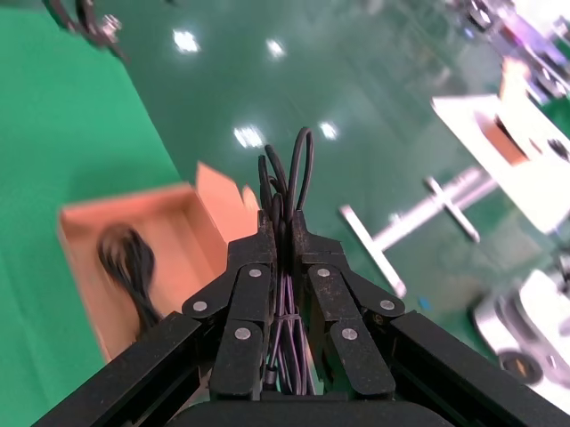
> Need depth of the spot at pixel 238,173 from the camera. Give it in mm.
1615 mm
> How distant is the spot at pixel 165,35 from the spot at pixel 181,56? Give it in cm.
14.9 cm
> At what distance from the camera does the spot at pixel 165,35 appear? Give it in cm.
186.2 cm
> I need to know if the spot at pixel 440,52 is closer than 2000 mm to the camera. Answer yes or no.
no
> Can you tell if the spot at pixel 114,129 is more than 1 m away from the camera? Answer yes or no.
no
